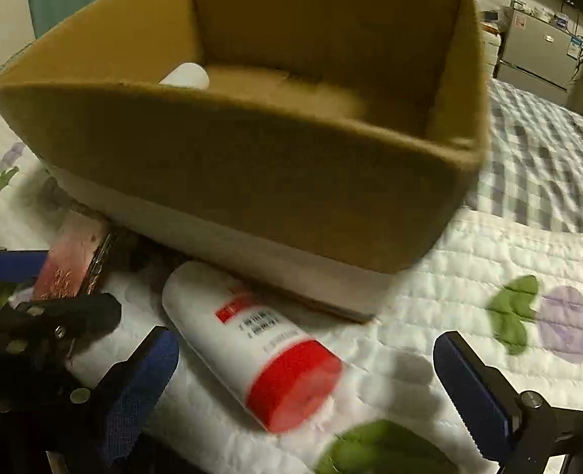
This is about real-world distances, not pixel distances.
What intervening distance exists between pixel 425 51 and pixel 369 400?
0.669 feet

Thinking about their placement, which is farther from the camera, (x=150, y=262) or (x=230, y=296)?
(x=150, y=262)

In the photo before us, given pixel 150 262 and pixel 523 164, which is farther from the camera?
pixel 523 164

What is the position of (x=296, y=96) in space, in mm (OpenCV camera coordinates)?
(3, -100, 207)

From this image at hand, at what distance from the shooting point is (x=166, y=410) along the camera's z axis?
99 millimetres

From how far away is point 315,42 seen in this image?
0.652 ft

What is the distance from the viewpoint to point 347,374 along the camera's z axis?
0.11 m

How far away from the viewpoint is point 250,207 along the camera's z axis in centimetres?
7.1

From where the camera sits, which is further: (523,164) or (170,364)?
(523,164)

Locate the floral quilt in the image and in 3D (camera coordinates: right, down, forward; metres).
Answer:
[534, 255], at (0.127, 0.009, 0.127)

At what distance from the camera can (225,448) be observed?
89 millimetres

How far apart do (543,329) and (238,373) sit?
133mm

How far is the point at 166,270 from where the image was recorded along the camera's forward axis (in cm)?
13.9

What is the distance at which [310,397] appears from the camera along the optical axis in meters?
0.09

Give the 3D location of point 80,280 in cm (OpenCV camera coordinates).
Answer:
(-9.7, 2.0, 11.8)

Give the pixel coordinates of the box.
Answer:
(256, 129)

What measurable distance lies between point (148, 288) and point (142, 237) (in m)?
0.03

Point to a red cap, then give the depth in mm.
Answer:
(294, 386), 83 mm

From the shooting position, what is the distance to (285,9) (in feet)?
0.60

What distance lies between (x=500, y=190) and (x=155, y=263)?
0.643ft
